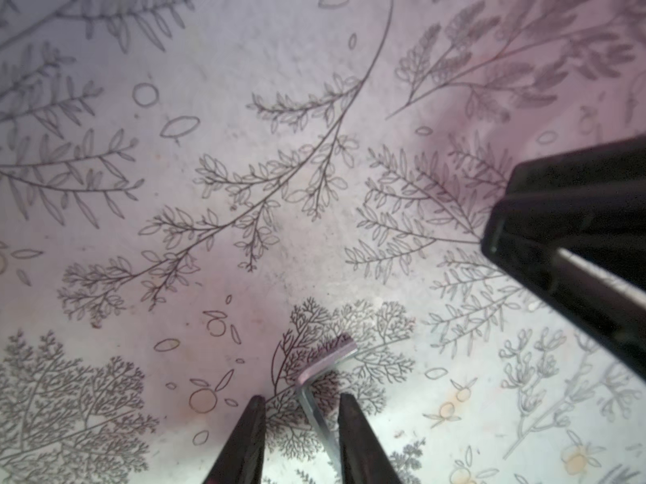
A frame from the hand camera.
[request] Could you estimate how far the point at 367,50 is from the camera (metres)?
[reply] Roughly 0.085 metres from the viewpoint.
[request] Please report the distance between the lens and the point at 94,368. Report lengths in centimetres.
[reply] 7.9 centimetres, roughly.
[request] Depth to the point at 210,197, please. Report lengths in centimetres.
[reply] Looks like 8.0 centimetres.
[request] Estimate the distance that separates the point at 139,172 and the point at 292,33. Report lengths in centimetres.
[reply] My estimate is 5.8 centimetres.
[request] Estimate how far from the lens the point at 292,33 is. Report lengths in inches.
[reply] 3.1 inches from the camera.
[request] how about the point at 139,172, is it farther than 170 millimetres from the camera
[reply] No
